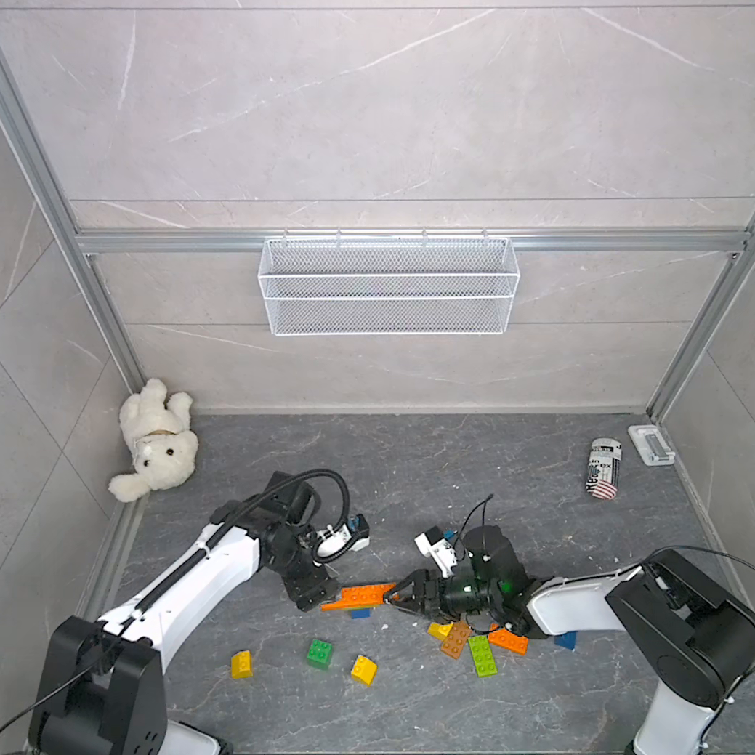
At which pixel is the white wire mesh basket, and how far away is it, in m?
(467, 293), 0.955 m
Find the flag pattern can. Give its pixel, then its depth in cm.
(604, 451), 111.1 cm
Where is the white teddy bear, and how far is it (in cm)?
(162, 442), 105.3 cm
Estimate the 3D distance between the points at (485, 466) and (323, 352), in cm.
42.8
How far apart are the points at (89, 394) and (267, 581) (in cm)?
57.7
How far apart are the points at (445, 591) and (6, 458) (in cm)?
69.5
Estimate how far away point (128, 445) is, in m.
1.133
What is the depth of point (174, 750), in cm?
55.7
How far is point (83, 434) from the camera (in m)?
1.005
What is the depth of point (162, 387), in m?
1.124
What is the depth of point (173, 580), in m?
0.515
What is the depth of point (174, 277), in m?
1.009
